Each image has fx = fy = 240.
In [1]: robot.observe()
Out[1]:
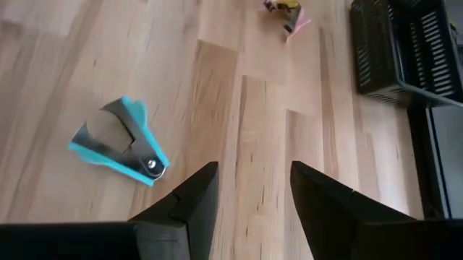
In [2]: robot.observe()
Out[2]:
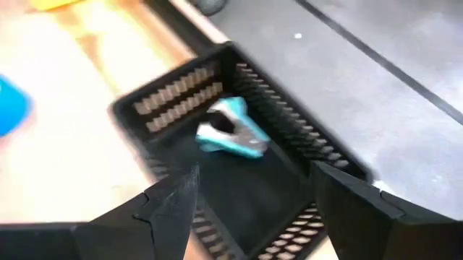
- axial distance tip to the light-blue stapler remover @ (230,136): 8 centimetres
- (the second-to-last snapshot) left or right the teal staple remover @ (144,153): left
